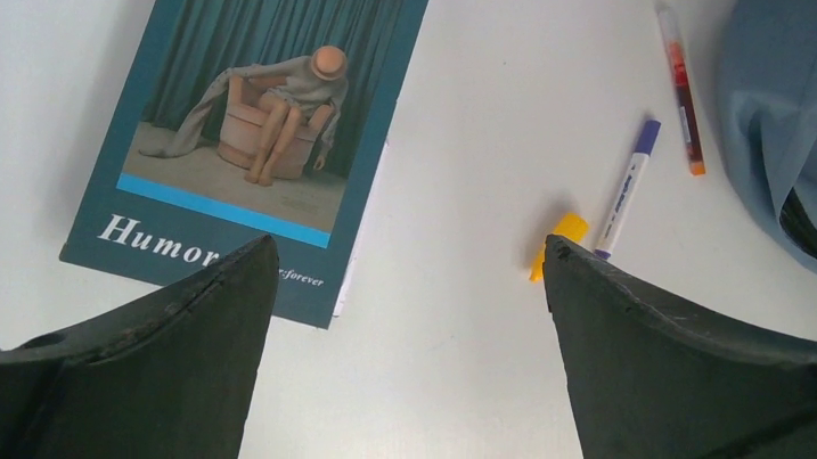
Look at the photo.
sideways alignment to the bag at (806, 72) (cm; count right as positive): +27.4
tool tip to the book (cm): 21.7
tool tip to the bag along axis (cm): 19.3
